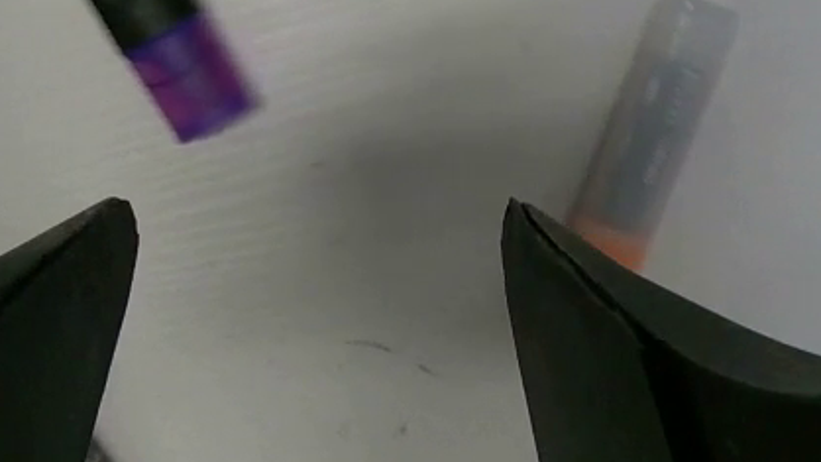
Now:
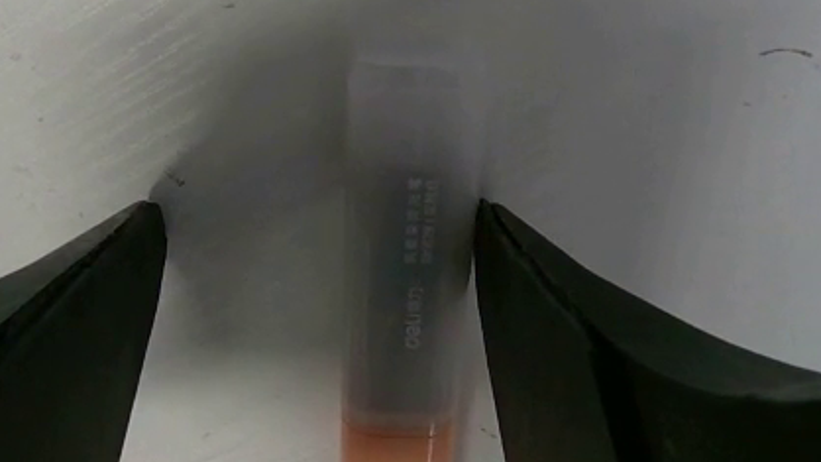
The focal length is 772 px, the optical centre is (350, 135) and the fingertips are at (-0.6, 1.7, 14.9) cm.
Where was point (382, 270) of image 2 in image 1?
[647, 124]
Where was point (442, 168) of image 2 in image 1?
[705, 69]
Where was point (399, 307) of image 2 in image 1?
[648, 153]
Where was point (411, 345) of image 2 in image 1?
[647, 181]
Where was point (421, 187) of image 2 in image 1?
[689, 76]
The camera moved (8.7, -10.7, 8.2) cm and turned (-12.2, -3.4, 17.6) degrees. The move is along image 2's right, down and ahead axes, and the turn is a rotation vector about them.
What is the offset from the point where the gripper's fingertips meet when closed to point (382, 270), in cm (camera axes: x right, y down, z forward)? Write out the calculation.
In image 1: (647, 124)
Lens distortion: small
Without the rotation = (647, 124) rotated by (12.2, 3.4, -17.6) degrees = (669, -147)
Shift in y = -147 - 270 = -417 px
Pixels from centre = -147 - 135 = -282 px
Depth = (focal length · move down - pixels from centre · move ahead) / shift = (772 · (-10.7) - (-282) · 8.2) / (-417) = (-8260.4 - (-2312.4)) / (-417) = -5948 / (-417) = 14.3 cm
Right of the camera = (x - centre x) · depth / focal length = (382 - 350) · 14.3 / 772 = 0.6 cm
Down from the camera = (y - centre y) · depth / focal length = (270 - 135) · 14.3 / 772 = 2.5 cm
Offset = (right, down, depth) - fingertips = (0.6, 2.5, 14.3) - (-0.6, 1.7, 14.9) = (1.2, 0.8, -0.6) cm
Between the fingers? yes
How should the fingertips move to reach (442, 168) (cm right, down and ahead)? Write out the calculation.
In image 1: (705, 69)
Lens distortion: small
Without the rotation = (705, 69) rotated by (12.2, 3.4, -17.6) degrees = (718, -228)
Shift in y = -228 - 168 = -396 px
Pixels from centre = -228 - 135 = -363 px
Depth = (focal length · move down - pixels from centre · move ahead) / shift = (772 · (-10.7) - (-363) · 8.2) / (-396) = (-8260.4 - (-2976.6)) / (-396) = -5283.8 / (-396) = 13.3 cm
Right of the camera = (x - centre x) · depth / focal length = (442 - 350) · 13.3 / 772 = 1.6 cm
Down from the camera = (y - centre y) · depth / focal length = (168 - 135) · 13.3 / 772 = 0.6 cm
Offset = (right, down, depth) - fingertips = (1.6, 0.6, 13.3) - (-0.6, 1.7, 14.9) = (2.2, -1.1, -1.6) cm
Between the fingers? no
